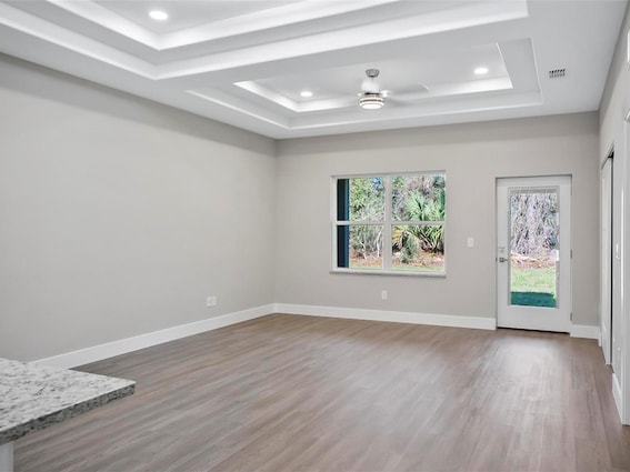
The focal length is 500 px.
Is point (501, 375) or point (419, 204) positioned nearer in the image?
point (501, 375)

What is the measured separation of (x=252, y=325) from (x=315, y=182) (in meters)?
2.39

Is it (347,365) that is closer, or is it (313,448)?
(313,448)

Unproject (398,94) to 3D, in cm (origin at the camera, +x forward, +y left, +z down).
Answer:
(616, -104, -176)

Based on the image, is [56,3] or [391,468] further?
[56,3]

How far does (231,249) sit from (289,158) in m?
1.86

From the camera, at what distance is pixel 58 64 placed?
173 inches

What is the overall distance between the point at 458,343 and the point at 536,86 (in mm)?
2968

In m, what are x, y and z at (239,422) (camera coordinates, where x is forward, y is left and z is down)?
(3.29, 0.50, 1.23)

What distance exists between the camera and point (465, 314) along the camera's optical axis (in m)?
6.58

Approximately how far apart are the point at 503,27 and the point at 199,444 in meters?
3.42

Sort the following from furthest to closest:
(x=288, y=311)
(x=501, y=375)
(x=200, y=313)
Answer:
1. (x=288, y=311)
2. (x=200, y=313)
3. (x=501, y=375)

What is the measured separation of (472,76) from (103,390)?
536 cm

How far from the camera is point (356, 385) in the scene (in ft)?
13.4

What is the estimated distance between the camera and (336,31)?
391 cm

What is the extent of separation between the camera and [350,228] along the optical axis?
7.63 m

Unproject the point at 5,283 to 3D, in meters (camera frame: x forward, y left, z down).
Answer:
(4.17, 2.56, 0.39)

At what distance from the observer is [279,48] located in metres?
4.15

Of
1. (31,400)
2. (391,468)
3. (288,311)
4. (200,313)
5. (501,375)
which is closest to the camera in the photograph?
(31,400)

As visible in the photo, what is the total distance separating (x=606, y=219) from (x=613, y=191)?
2.85ft

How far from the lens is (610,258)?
178 inches

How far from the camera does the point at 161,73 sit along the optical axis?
477 centimetres

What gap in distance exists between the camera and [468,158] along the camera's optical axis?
259 inches
